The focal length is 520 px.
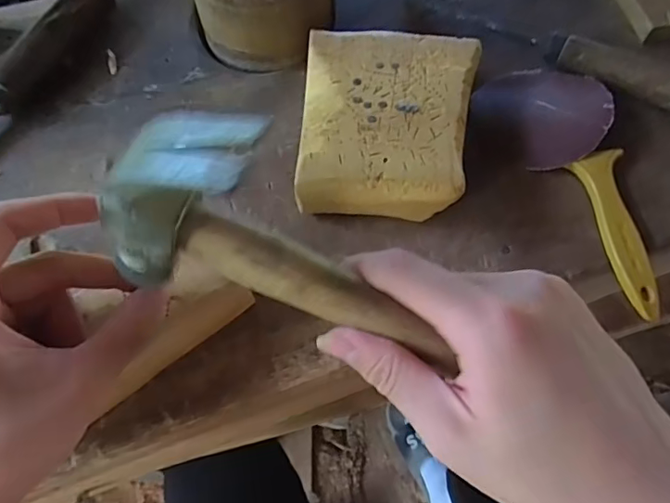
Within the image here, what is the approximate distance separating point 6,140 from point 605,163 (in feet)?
1.348

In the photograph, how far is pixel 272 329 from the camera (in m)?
0.309

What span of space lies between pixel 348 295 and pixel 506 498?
9.6 cm

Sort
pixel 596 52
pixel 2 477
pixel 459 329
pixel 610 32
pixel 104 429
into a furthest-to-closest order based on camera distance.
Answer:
1. pixel 610 32
2. pixel 596 52
3. pixel 104 429
4. pixel 2 477
5. pixel 459 329

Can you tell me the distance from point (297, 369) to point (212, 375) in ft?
0.158

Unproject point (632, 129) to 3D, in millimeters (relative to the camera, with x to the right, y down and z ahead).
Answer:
(203, -83, 351)

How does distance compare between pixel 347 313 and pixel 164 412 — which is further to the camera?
pixel 164 412

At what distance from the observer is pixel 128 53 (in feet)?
1.341

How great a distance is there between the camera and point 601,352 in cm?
19.9

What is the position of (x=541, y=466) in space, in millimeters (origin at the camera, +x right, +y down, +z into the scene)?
(73, 76, 183)

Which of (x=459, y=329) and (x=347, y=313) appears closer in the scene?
(x=459, y=329)

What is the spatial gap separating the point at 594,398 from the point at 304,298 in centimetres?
11.4

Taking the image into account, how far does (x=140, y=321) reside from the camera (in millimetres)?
245

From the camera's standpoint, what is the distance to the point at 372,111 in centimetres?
32.9

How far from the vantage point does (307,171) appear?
0.313 metres

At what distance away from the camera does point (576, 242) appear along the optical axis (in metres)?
0.330

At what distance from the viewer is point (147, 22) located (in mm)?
420

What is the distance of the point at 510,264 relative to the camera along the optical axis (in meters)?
0.326

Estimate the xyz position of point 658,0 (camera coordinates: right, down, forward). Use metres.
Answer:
(0.250, -0.194, 0.398)

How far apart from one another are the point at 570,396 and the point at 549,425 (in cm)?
1.3

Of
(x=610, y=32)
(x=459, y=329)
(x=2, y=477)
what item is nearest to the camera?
(x=459, y=329)

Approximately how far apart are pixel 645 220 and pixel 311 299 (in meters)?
0.248

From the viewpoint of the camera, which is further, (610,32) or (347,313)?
(610,32)
